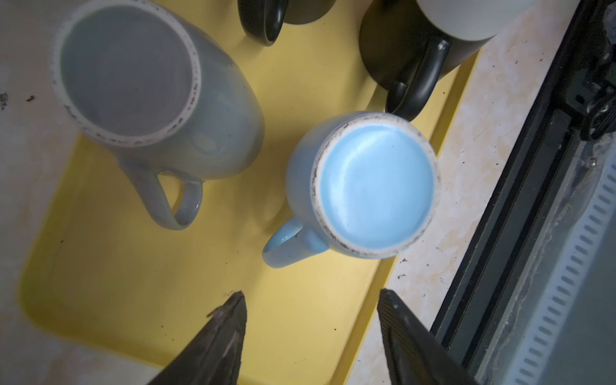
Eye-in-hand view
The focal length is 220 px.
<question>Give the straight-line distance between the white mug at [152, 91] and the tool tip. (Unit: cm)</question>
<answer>My estimate: 10.5 centimetres.</answer>
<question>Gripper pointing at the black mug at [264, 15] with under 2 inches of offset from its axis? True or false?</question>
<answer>false</answer>
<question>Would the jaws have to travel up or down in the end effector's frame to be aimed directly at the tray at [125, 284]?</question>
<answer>Go down.</answer>
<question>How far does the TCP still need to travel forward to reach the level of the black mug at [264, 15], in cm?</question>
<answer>Roughly 8.7 centimetres ahead of the tips.</answer>
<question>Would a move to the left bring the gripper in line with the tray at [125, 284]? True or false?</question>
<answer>true</answer>
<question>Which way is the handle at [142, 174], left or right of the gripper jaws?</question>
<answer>Left, judging by the image.</answer>
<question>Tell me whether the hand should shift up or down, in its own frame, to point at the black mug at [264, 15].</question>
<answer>It's up.</answer>
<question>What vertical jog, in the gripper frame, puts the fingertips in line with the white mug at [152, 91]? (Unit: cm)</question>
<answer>You'd move 8.0 centimetres up.</answer>
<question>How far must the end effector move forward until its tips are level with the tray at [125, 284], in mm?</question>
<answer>Close to 61 millimetres.</answer>
